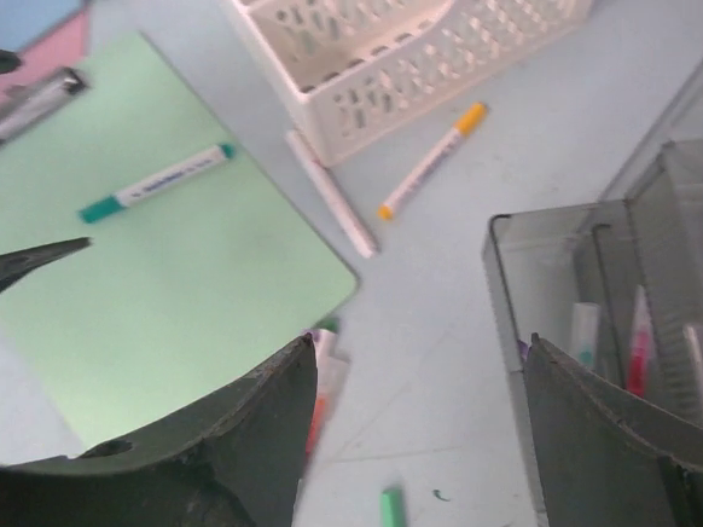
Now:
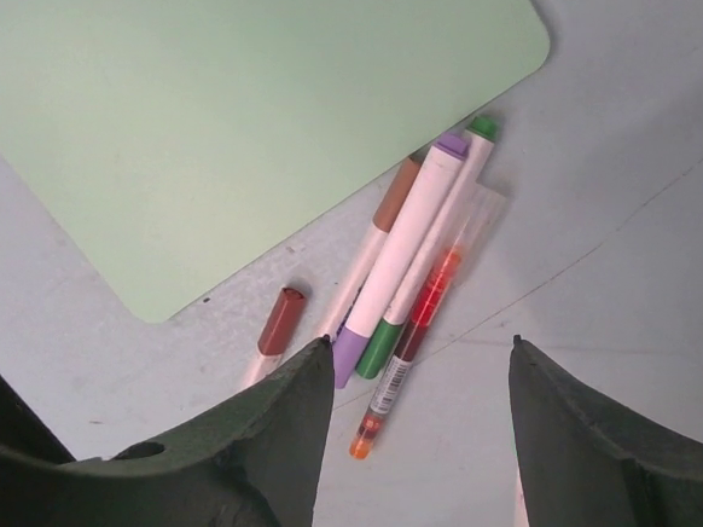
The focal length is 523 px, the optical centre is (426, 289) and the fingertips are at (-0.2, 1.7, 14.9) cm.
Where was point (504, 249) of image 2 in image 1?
[352, 393]
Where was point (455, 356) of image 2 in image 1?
[331, 474]
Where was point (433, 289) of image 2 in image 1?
[312, 424]
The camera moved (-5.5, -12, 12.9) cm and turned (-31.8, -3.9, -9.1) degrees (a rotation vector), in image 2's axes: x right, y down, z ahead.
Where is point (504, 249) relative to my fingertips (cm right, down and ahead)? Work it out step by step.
In image 1: (352, 393)
Lens distortion: small
Without the rotation = (352, 393) rotated by (31.8, 3.9, 9.1) degrees = (394, 83)
Parallax in y = 83 - 249 = -166 px
Pixels from centre = 83 - 289 = -206 px
Depth = (focal length * move down - pixels from centre * move ahead) / parallax = (523 * (-12) - (-206) * 12.9) / (-166) = (-6276 - (-2657.4)) / (-166) = -3618.6 / (-166) = 21.8 cm
Right of the camera = (x - centre x) * depth / focal length = (504 - 426) * 21.8 / 523 = 3.3 cm
Down from the camera = (y - centre y) * depth / focal length = (249 - 289) * 21.8 / 523 = -1.7 cm
From the fingertips = (right, down, depth) - fingertips = (3.3, -1.7, 21.8) - (-0.2, 1.7, 14.9) = (3.5, -3.4, 6.9) cm
If I closed now, would that point be between the fingertips? no
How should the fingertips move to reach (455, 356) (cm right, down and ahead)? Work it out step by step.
In image 1: (331, 474)
Lens distortion: small
Without the rotation = (331, 474) rotated by (31.8, 3.9, 9.1) degrees = (366, 162)
Parallax in y = 162 - 356 = -194 px
Pixels from centre = 162 - 289 = -127 px
Depth = (focal length * move down - pixels from centre * move ahead) / parallax = (523 * (-12) - (-127) * 12.9) / (-194) = (-6276 - (-1638.3)) / (-194) = -4637.7 / (-194) = 23.9 cm
Right of the camera = (x - centre x) * depth / focal length = (455 - 426) * 23.9 / 523 = 1.3 cm
Down from the camera = (y - centre y) * depth / focal length = (356 - 289) * 23.9 / 523 = 3.1 cm
From the fingertips = (right, down, depth) - fingertips = (1.3, 3.1, 23.9) - (-0.2, 1.7, 14.9) = (1.5, 1.4, 9.0) cm
If I closed now, would that point be between the fingertips? no
